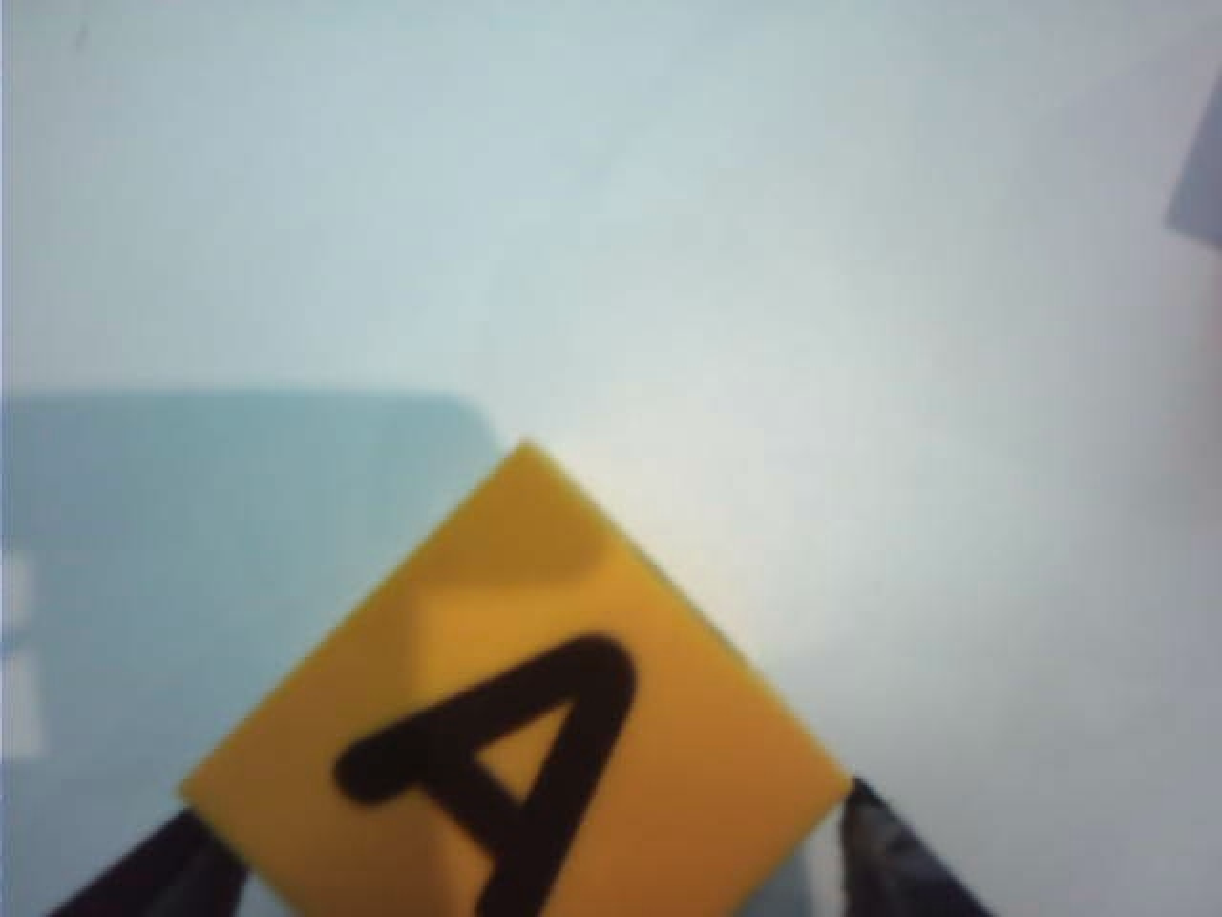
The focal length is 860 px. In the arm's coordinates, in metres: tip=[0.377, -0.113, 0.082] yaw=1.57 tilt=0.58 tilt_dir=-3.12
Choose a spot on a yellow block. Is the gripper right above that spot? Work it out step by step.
Yellow block: at (524, 734)
Where the gripper would land: (542, 808)
Gap right in the picture ≈ -0.002 m
Gap up in the picture ≈ 0.009 m
Picture right, in the arm's axes = (cos(yaw), sin(yaw)) = (cos(1.57), sin(1.57)) = (0.001, 1.000)
Picture up, in the arm's axes = (-sin(yaw), cos(yaw)) = (-1.000, 0.001)
Move = gap right * picture right + gap up * picture up = -0.002 * (0.001, 1.000) + 0.009 * (-1.000, 0.001) = (-0.009, -0.002) m
Goal = tip + move = (0.377, -0.113) + (-0.009, -0.002) = (0.368, -0.115) m
Length of the move = sqrt((-0.009)^2 + (-0.002)^2) = 0.009 m
Lined up (within 0.02 m)? 0.009 < 0.02, so yes
